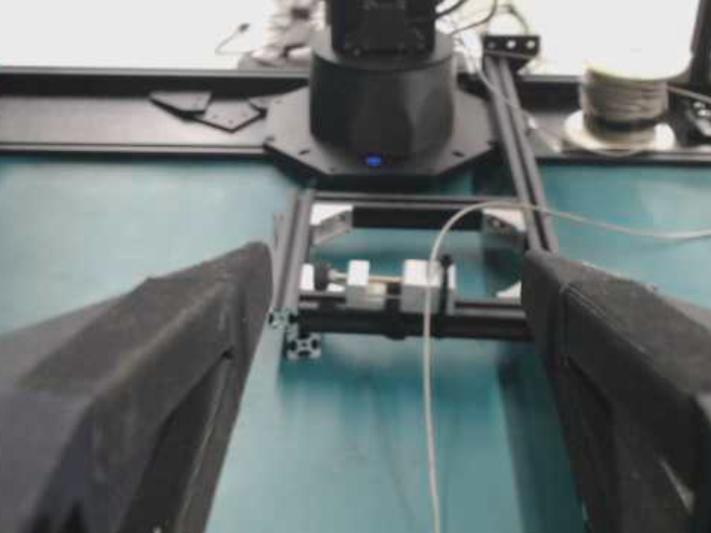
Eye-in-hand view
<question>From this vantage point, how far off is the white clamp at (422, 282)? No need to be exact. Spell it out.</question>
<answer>fifty-seven centimetres</answer>
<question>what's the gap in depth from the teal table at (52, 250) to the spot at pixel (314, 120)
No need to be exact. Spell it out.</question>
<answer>eleven centimetres</answer>
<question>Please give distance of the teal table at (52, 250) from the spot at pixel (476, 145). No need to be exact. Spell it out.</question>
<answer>thirty-five centimetres</answer>
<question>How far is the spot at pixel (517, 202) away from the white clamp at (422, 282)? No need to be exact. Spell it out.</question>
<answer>fifteen centimetres</answer>
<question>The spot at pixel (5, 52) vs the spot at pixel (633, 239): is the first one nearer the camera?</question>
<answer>no</answer>
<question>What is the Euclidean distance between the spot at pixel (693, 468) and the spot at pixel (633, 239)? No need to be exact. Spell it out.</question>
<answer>sixty-five centimetres</answer>
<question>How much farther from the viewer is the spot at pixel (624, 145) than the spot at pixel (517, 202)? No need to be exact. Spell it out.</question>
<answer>thirteen centimetres</answer>
